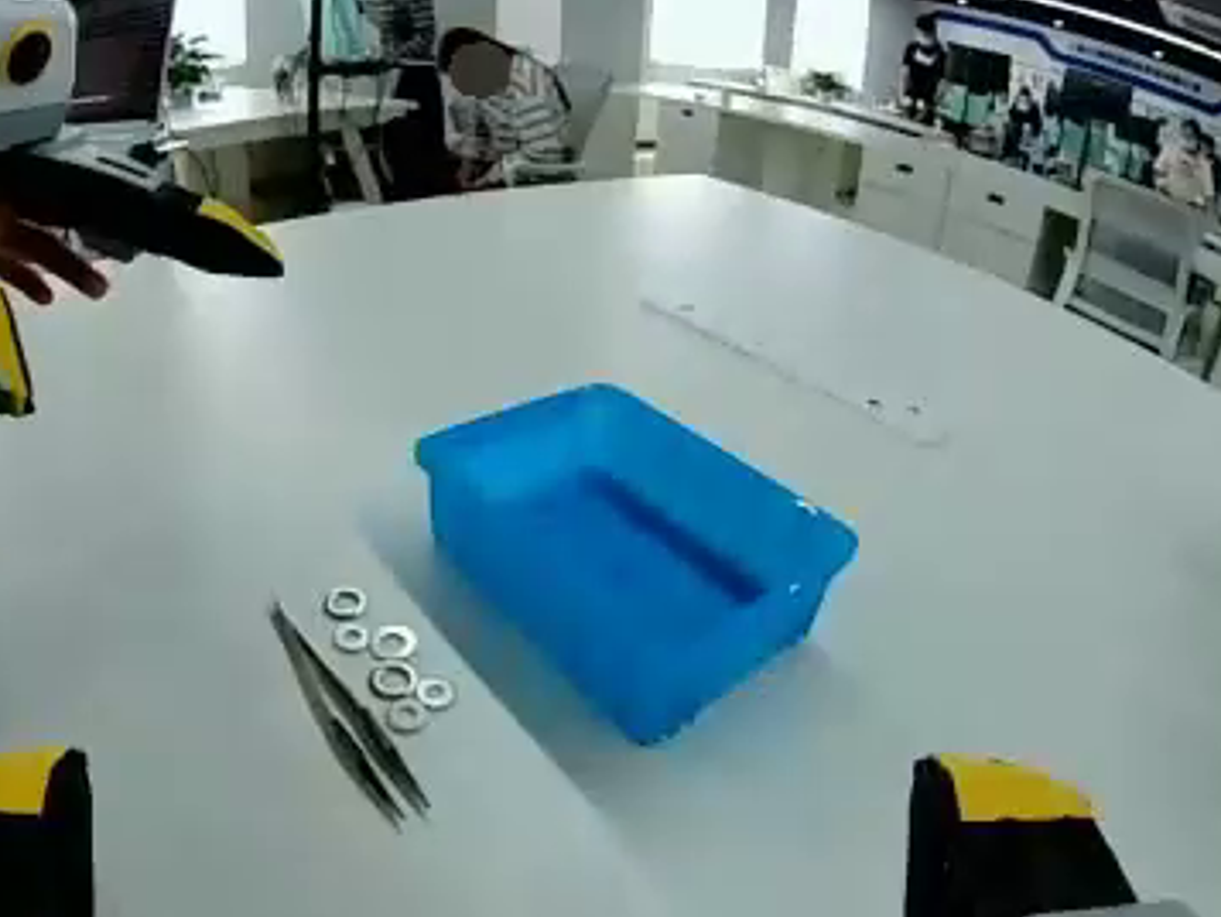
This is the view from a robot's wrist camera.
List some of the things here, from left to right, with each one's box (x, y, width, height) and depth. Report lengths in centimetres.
- green potted plant: [168, 34, 51, 72]; 269.1 cm
- metal tweezers: [270, 602, 161, 226]; 24.6 cm
- metal washer: [369, 660, 48, 41]; 27.5 cm
- blue plastic tray: [417, 383, 441, 359]; 33.8 cm
- white office chair: [503, 62, 109, 123]; 229.2 cm
- white cabinet: [657, 99, 65, 76]; 308.9 cm
- white cabinet: [937, 212, 99, 79]; 200.1 cm

